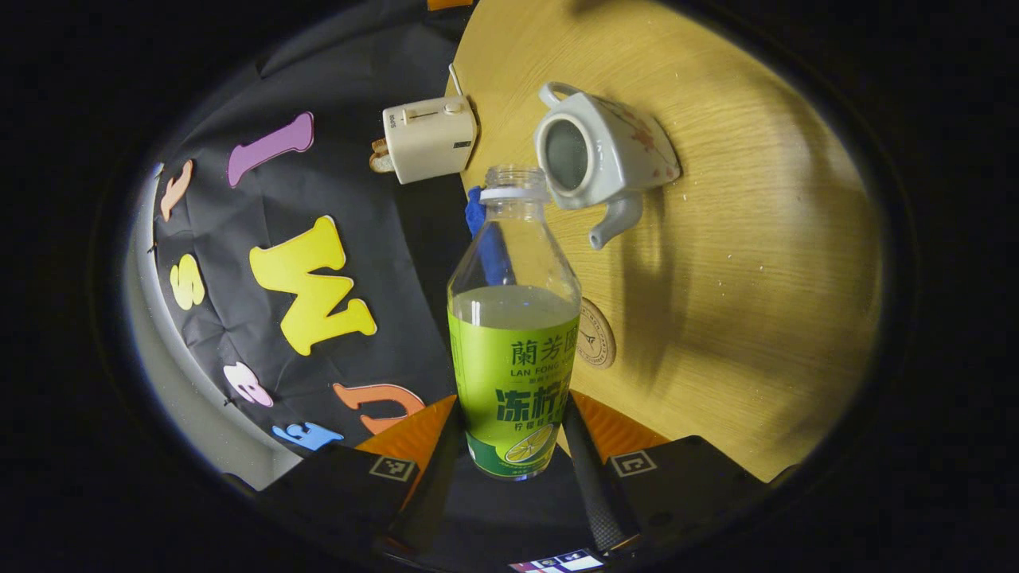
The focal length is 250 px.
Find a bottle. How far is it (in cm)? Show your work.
Location: (514, 285)
Opposite edges: (449, 322), (577, 322)
Size in pixels = 577 − 449 = 128 px
Real size ≈ 5.2 cm
Depth = focal length × real size ÷ size in pixels = 250 × 5.2 ÷ 128 = 10.2 cm
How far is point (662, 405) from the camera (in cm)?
19.8
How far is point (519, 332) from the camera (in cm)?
9.0
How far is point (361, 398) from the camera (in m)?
0.601
